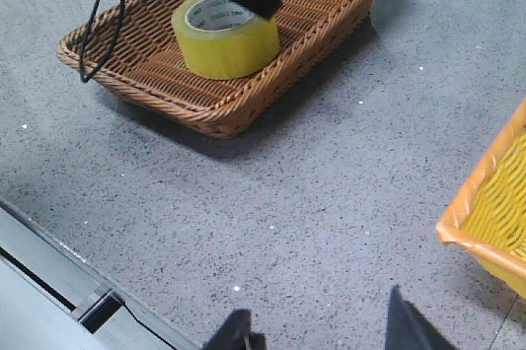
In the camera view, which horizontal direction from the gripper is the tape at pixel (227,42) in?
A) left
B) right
A
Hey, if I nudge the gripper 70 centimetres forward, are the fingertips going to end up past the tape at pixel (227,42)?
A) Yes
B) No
A
